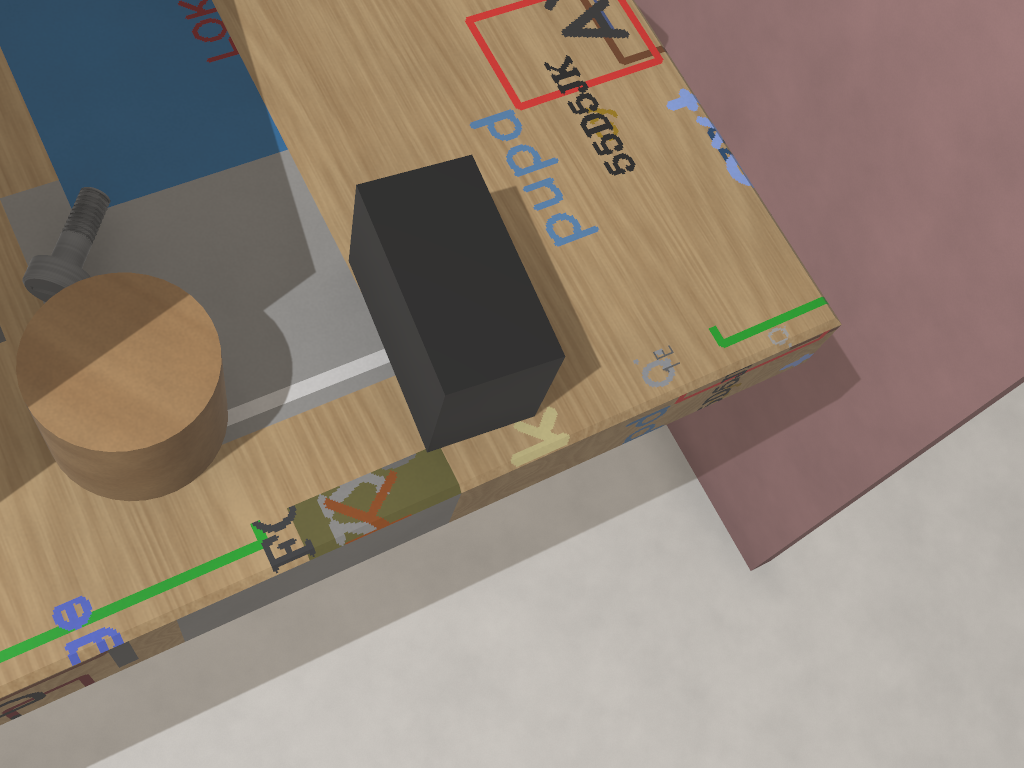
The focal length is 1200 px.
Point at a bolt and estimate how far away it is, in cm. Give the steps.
Pixel: (68, 247)
Endpoints: (39, 298), (109, 198)
Apparent size = √((109 − 39)² + (298 − 198)²) = 122 px
Actual size ≈ 3.1 cm
Depth = focal length × actual size ÷ apparent size = 1200 × 3.1 ÷ 122 = 30.5 cm
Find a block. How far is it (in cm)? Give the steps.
Pixel: (451, 301)
Endpoints: (401, 173), (504, 425)
Apparent size = √((504 − 401)² + (425 − 173)²) = 272 px
Actual size ≈ 6.7 cm
Depth = focal length × actual size ÷ apparent size = 1200 × 6.7 ÷ 272 = 29.6 cm
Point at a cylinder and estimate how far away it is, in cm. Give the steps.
Pixel: (125, 385)
Endpoints: (78, 281), (181, 487)
Apparent size = √((181 − 78)² + (487 − 281)²) = 230 px
Actual size ≈ 5.3 cm
Depth = focal length × actual size ÷ apparent size = 1200 × 5.3 ÷ 230 = 27.7 cm
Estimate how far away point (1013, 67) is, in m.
0.56
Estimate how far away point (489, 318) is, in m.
0.28
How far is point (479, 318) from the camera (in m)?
0.28
